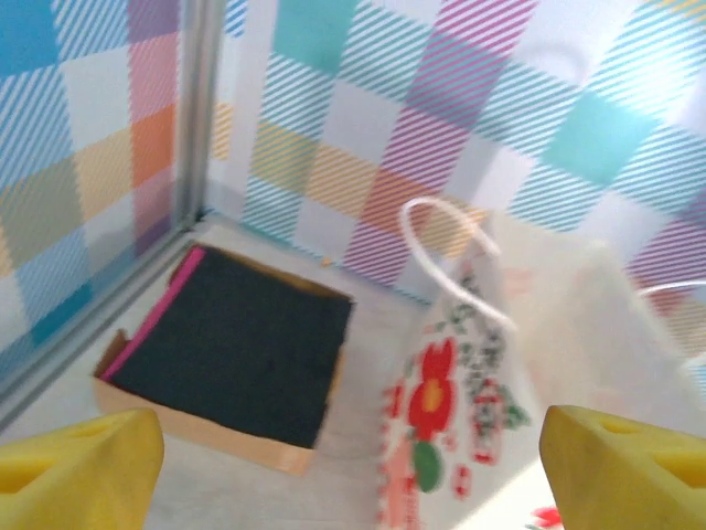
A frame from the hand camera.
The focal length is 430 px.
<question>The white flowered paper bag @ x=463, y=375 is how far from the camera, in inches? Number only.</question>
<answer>12.2</answer>
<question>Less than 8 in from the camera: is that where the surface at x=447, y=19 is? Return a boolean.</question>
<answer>False</answer>
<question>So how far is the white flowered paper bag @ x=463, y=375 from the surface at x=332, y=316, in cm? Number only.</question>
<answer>22.4</answer>
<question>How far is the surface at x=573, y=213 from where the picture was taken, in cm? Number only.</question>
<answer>54.2</answer>
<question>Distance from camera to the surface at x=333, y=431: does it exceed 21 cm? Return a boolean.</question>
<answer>True</answer>
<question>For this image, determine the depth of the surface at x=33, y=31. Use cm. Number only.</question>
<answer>32.7</answer>
